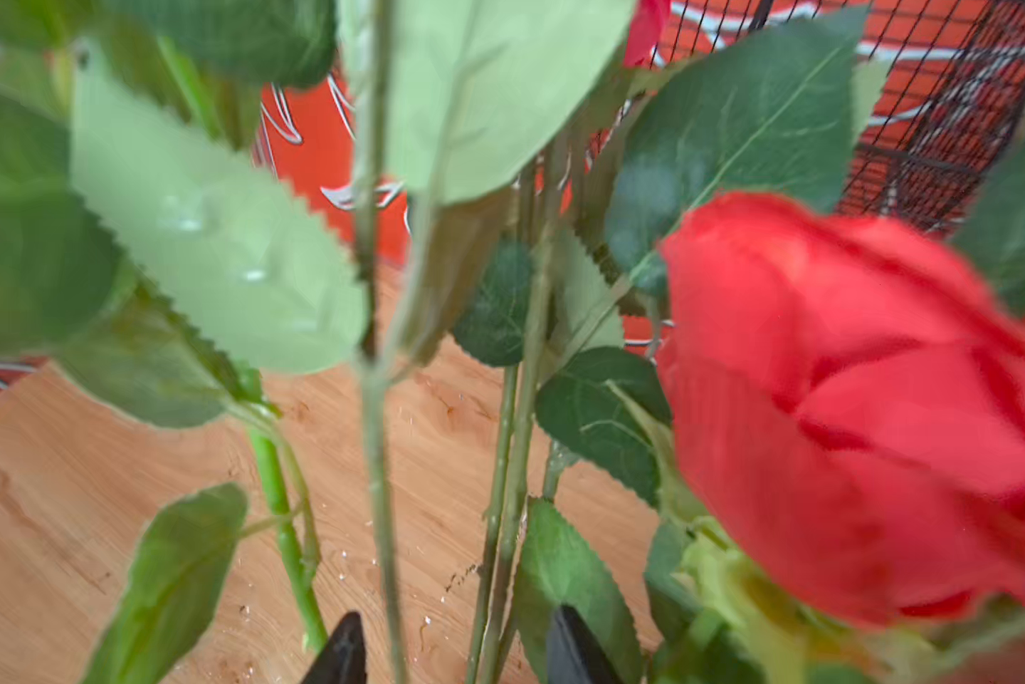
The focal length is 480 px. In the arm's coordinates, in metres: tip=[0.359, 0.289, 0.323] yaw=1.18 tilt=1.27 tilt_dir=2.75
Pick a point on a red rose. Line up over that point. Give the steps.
Red rose: at (924, 459)
Going straight down, the gripper lands: below the picture
Gap right in the picture: about 0.055 m
Gap up in the picture: about 0.000 m
Picture right, in the arm's axes = (cos(yaw), sin(yaw)) = (cos(1.18), sin(1.18)) = (0.381, 0.925)
Picture up, in the arm's axes = (-sin(yaw), cos(yaw)) = (-0.925, 0.381)
Move = gap right * picture right + gap up * picture up = 0.055 * (0.381, 0.925) + 0.000 * (-0.925, 0.381) = (0.021, 0.051) m
Target = tip + move = (0.359, 0.289) + (0.021, 0.051) = (0.380, 0.340) m
Distance to move = sqrt(0.021^2 + 0.051^2) = 0.055 m
Already lined up (within 0.02 m)? 0.055 >= 0.02, so no
